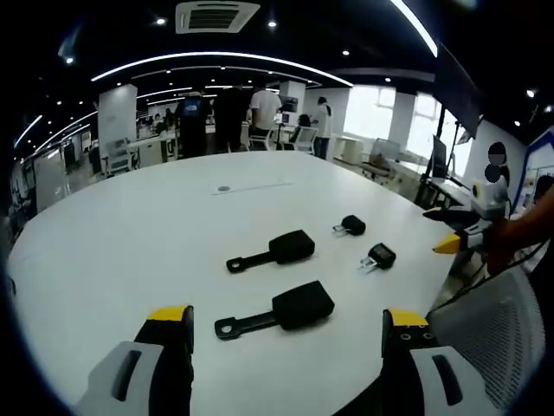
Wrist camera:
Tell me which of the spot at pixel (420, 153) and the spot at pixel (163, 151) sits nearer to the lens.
I'd say the spot at pixel (163, 151).
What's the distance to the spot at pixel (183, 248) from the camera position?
319 mm from the camera.
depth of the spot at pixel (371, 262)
About 334 mm from the camera.
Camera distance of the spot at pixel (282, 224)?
Roughly 424 mm from the viewpoint.
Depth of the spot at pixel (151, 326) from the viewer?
I'd estimate 65 mm.
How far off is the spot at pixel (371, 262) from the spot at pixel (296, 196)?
I'd say 317 mm.
